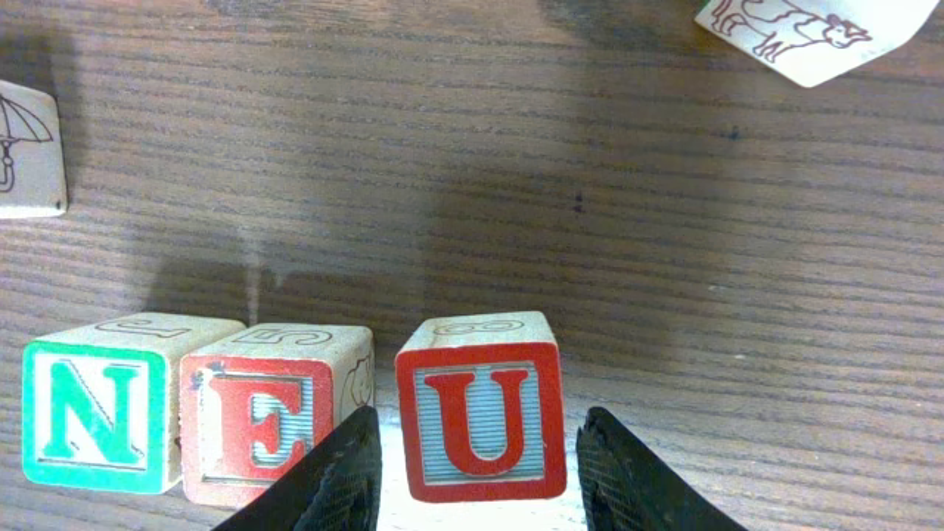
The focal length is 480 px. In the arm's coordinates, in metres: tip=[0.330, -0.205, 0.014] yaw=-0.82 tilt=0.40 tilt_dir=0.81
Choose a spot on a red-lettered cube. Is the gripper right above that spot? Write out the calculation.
Red-lettered cube: at (477, 360)
Going straight down, the gripper lands at: (470, 435)
Offset right in the image ≈ 0.002 m
Offset up in the image ≈ 0.018 m
Image right, in the arm's axes = (cos(yaw), sin(yaw)) = (cos(-0.82), sin(-0.82)) = (0.682, -0.731)
Image up, in the arm's axes = (-sin(yaw), cos(yaw)) = (0.731, 0.682)
Move = offset right × image right + offset up × image up = 0.002 × (0.682, -0.731) + 0.018 × (0.731, 0.682) = (0.015, 0.011) m
Target = tip + move = (0.330, -0.205) + (0.015, 0.011) = (0.345, -0.194) m
Length of the move = √(0.015² + 0.011²) = 0.019 m
Lined up (within 0.02 m)? 0.019 < 0.02, so yes
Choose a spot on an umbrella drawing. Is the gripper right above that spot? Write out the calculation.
Umbrella drawing: at (24, 127)
Going straight down, the gripper lands at: (470, 435)
Offset right in the image ≈ -0.103 m
Offset up in the image ≈ 0.064 m
Image right, in the arm's axes = (cos(yaw), sin(yaw)) = (cos(-0.82), sin(-0.82)) = (0.682, -0.731)
Image up, in the arm's axes = (-sin(yaw), cos(yaw)) = (0.731, 0.682)
Move = offset right × image right + offset up × image up = -0.103 × (0.682, -0.731) + 0.064 × (0.731, 0.682) = (-0.023, 0.119) m
Target = tip + move = (0.330, -0.205) + (-0.023, 0.119) = (0.307, -0.086) m
Length of the move = √((-0.023)² + 0.119²) = 0.121 m
Lined up (within 0.02 m)? 0.121 ≥ 0.02, so no
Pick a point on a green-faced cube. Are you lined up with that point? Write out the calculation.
Green-faced cube: at (99, 368)
Going straight down, the gripper lands at: (470, 435)
Offset right in the image ≈ -0.071 m
Offset up in the image ≈ 0.014 m
Image right, in the arm's axes = (cos(yaw), sin(yaw)) = (cos(-0.82), sin(-0.82)) = (0.682, -0.731)
Image up, in the arm's axes = (-sin(yaw), cos(yaw)) = (0.731, 0.682)
Move = offset right × image right + offset up × image up = -0.071 × (0.682, -0.731) + 0.014 × (0.731, 0.682) = (-0.038, 0.061) m
Target = tip + move = (0.330, -0.205) + (-0.038, 0.061) = (0.292, -0.144) m
Length of the move = √((-0.038)² + 0.061²) = 0.072 m
Lined up (within 0.02 m)? 0.072 ≥ 0.02, so no
